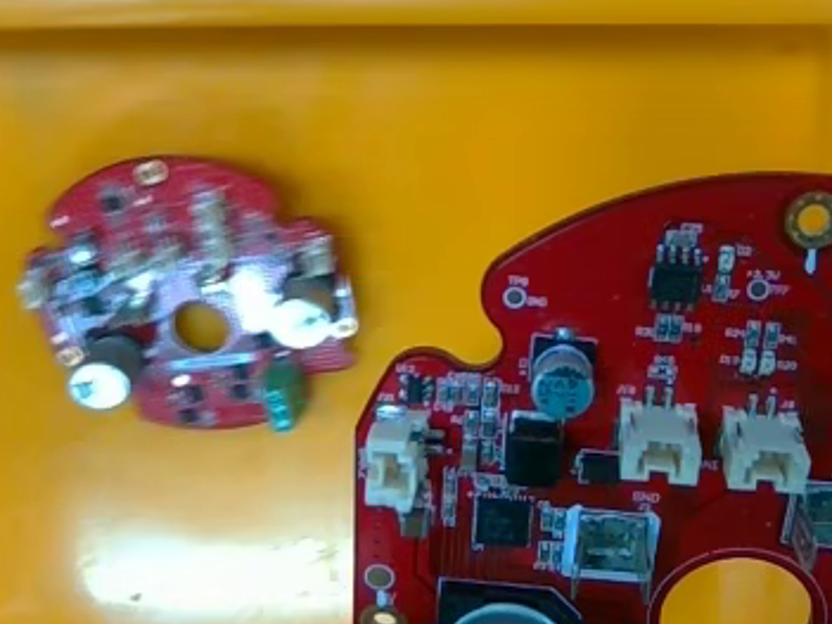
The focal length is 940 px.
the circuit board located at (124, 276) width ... 9.3 centimetres.
